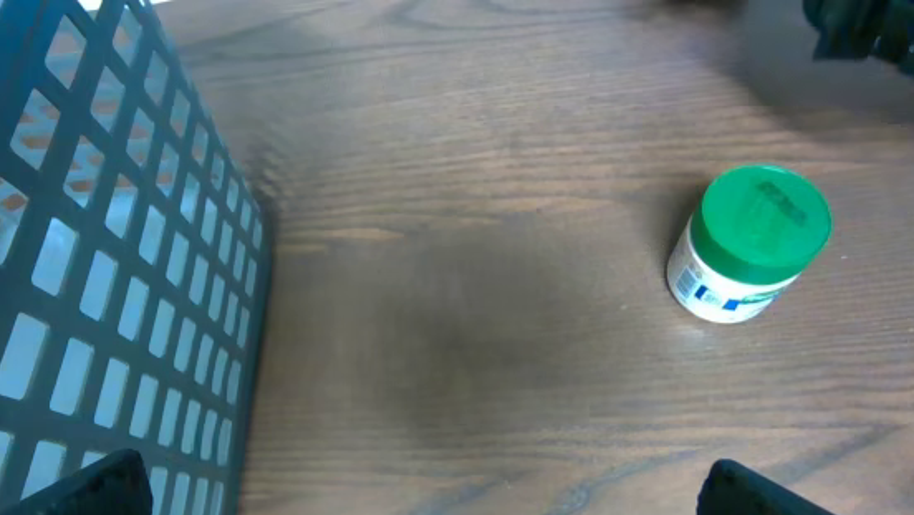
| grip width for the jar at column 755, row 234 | 2.5 inches. |
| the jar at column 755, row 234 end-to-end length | 3.9 inches. |
